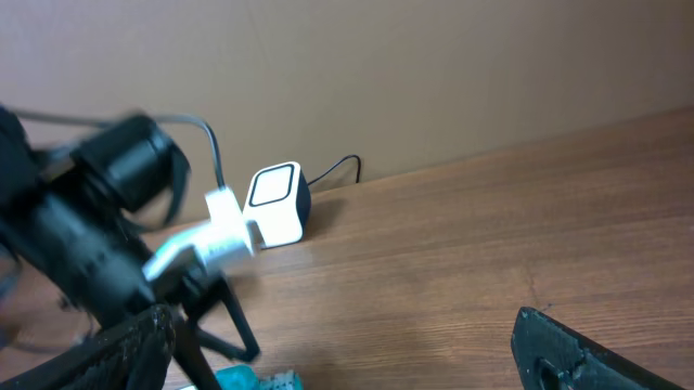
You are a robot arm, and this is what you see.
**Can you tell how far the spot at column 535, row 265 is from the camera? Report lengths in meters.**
0.340 meters

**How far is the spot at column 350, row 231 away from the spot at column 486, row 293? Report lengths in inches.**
8.6 inches

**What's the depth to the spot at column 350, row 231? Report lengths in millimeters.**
506 millimeters

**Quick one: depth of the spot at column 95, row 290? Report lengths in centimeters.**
22.3 centimeters

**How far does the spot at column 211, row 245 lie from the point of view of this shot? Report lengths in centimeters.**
23.7 centimeters

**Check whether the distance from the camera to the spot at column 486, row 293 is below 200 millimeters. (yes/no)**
no

